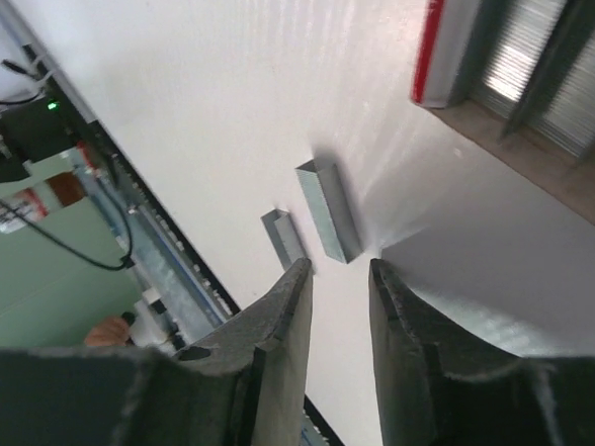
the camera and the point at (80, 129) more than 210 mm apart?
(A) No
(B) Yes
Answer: B
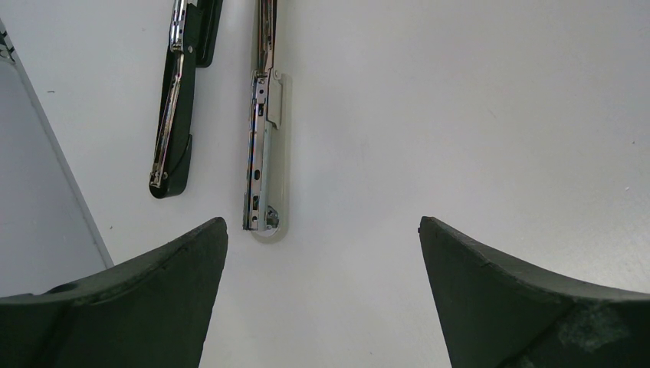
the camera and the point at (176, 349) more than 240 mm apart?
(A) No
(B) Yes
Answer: A
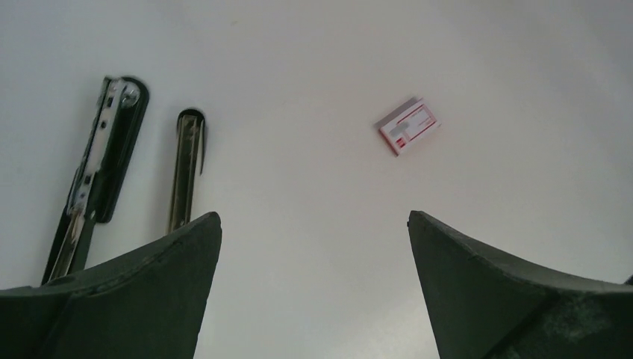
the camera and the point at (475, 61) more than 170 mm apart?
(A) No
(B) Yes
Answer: B
